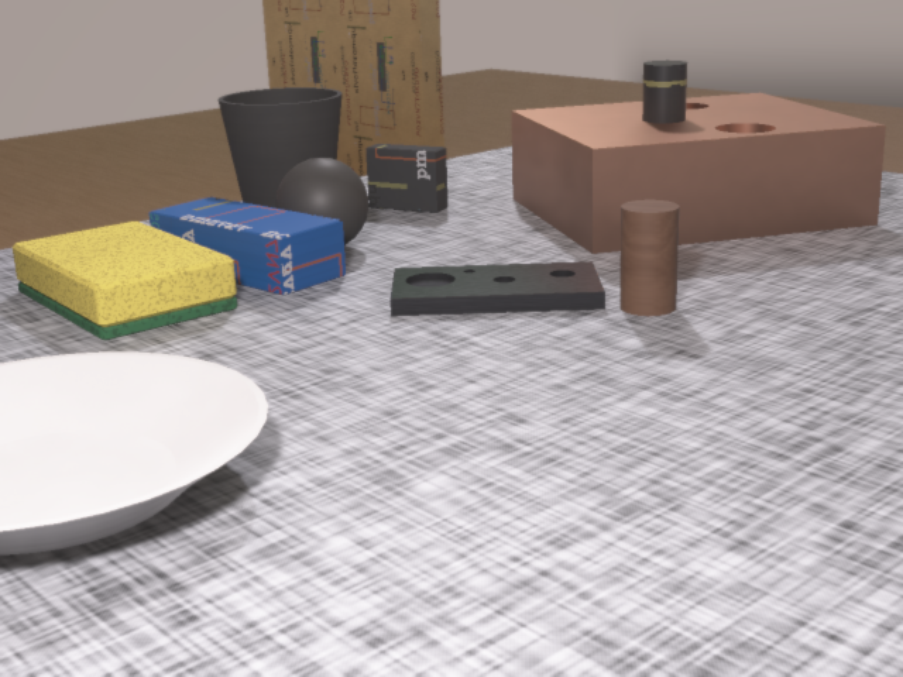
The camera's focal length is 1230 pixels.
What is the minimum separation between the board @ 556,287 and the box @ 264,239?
3.3cm
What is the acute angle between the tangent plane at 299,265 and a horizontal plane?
90 degrees
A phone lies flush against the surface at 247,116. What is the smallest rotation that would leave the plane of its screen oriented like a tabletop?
82 degrees
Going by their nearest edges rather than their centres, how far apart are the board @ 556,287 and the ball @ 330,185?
6.3cm
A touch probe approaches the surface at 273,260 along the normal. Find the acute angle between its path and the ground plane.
0 degrees
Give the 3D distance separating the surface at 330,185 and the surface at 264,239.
7.1cm
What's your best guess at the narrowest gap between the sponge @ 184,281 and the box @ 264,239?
0.5cm
